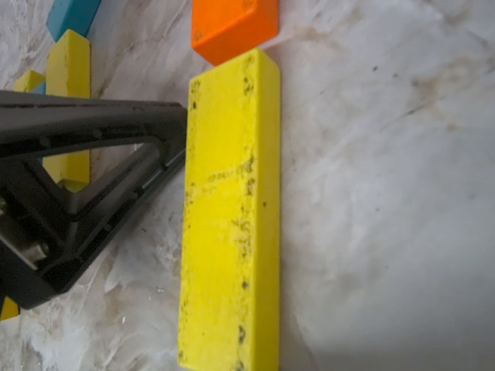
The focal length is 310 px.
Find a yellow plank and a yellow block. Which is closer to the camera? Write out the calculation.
Yellow plank: at (32, 79), depth ≈ 21.7 cm
Yellow block: at (228, 319), depth ≈ 8.5 cm
Depths: 8.5 < 21.7
Answer: yellow block
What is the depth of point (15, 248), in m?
0.103
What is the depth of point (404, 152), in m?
0.076
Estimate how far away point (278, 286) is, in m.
0.091
